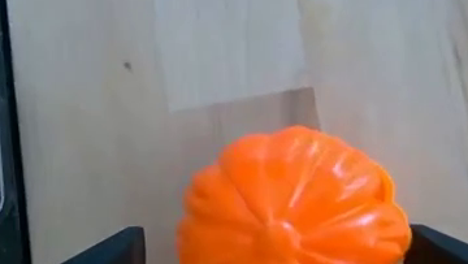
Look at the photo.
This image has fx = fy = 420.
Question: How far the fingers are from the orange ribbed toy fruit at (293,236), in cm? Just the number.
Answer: 2.3

